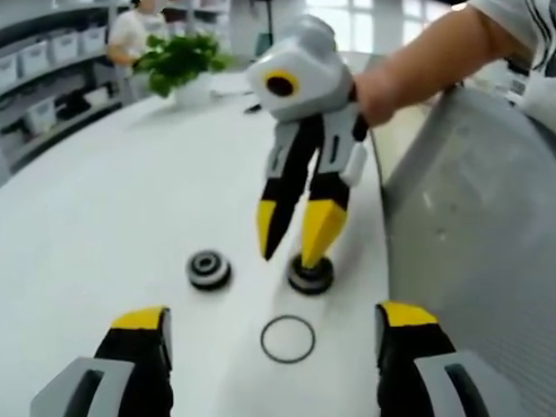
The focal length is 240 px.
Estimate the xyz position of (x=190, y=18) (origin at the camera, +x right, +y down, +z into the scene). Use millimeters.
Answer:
(-1192, -2612, 2387)

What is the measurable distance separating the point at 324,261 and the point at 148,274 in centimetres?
18.2

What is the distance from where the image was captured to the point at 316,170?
17.7 cm

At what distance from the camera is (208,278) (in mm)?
202

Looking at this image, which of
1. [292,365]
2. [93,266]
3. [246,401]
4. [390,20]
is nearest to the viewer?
[246,401]

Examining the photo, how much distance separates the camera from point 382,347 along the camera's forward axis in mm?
81

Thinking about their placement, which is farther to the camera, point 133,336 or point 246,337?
point 246,337

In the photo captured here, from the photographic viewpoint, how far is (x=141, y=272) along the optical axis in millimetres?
226

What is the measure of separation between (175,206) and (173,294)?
150mm

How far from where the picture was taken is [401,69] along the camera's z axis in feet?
0.71

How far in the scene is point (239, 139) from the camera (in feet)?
1.66

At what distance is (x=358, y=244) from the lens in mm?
254

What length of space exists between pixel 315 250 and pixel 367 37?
490.0cm

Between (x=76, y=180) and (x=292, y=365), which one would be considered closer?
(x=292, y=365)

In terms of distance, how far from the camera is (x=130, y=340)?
0.07 meters

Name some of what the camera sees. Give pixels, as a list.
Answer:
- ring [265,340]

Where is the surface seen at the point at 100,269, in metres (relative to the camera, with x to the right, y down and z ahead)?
(-0.211, 0.076, 0.223)

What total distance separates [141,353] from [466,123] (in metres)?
0.34
